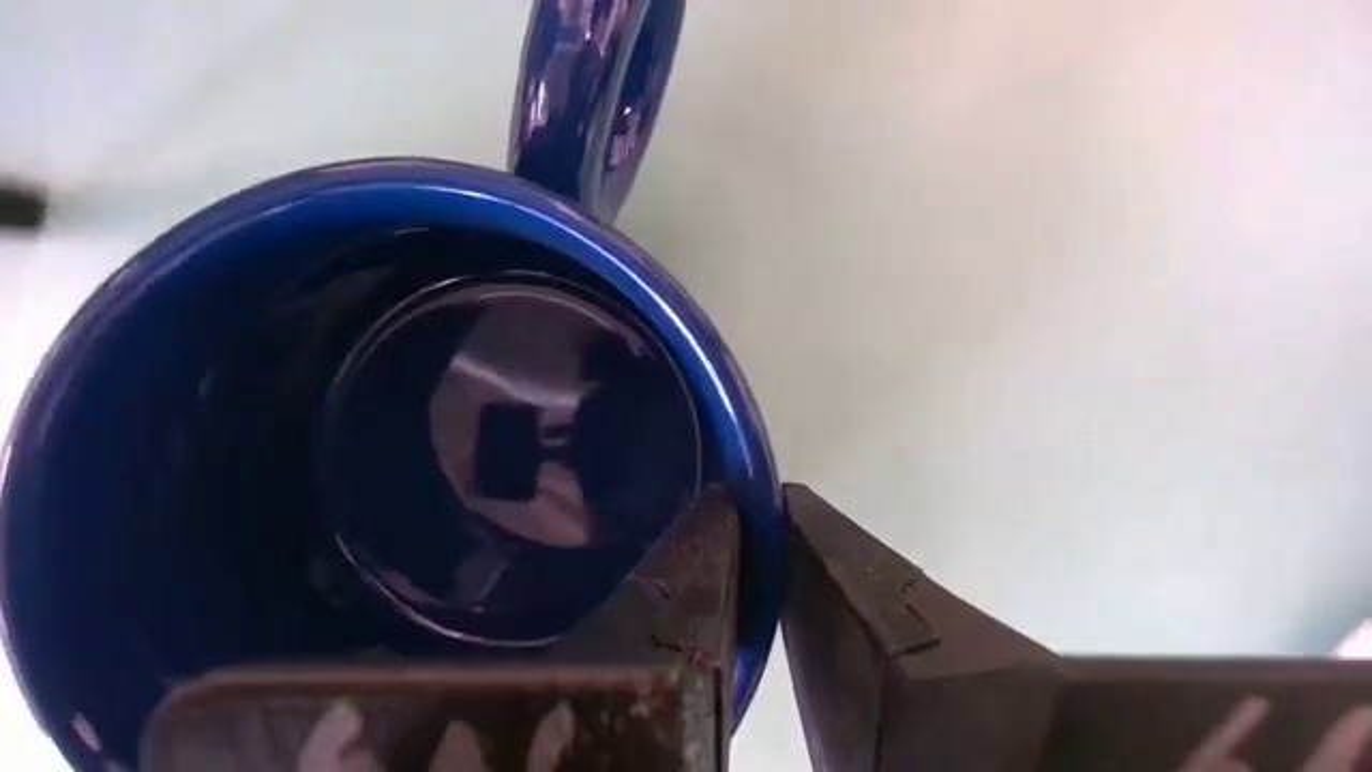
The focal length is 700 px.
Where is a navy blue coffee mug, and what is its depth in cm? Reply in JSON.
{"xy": [386, 429], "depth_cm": 13.3}
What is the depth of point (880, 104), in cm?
17.3
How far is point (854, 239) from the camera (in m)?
0.17
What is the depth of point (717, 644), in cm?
6.2
